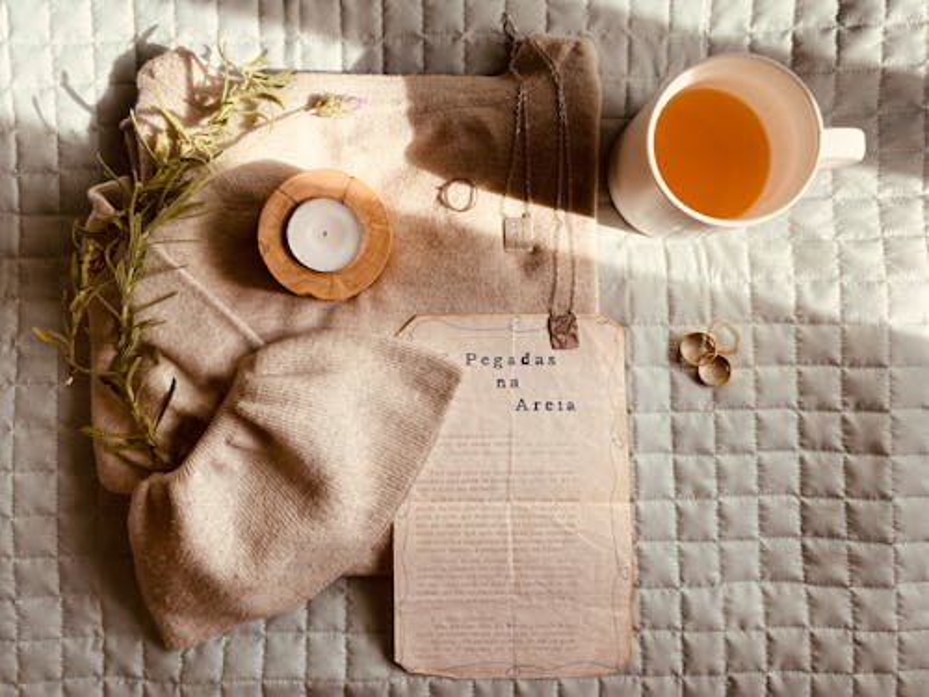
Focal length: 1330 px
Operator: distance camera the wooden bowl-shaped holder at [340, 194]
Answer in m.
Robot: 0.654 meters from the camera.
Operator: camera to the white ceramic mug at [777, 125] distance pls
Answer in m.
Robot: It's roughly 0.645 meters from the lens.
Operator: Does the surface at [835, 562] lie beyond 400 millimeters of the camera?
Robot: yes
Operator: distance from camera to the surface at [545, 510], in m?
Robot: The depth is 0.667 meters.
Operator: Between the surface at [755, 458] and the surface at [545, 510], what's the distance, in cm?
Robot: About 11.2 centimeters apart.
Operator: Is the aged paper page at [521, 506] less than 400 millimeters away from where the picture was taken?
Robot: no
